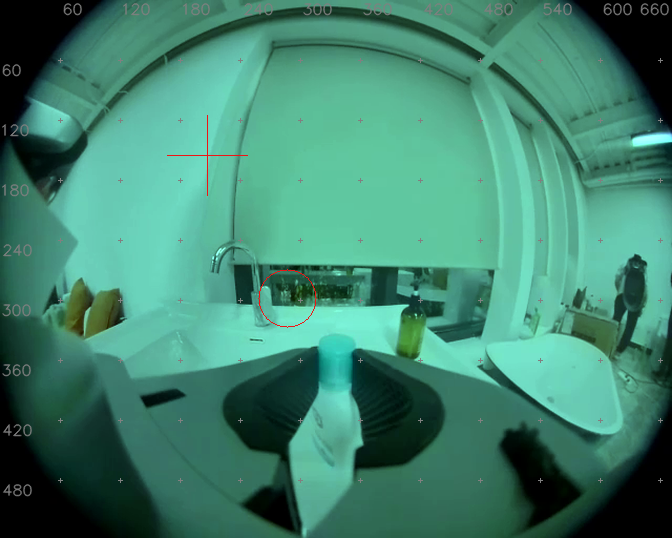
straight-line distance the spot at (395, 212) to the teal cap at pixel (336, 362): 69.7cm
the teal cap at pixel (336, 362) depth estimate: 9.7cm
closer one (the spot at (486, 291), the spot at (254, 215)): The spot at (254, 215)
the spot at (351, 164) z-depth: 62.3cm
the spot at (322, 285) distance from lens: 115.1cm
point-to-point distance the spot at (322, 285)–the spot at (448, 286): 112.8cm
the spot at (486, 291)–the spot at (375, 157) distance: 146.0cm
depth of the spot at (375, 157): 62.6cm
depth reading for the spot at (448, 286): 127.6cm
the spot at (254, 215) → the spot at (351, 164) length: 48.4cm
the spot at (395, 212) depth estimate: 66.4cm
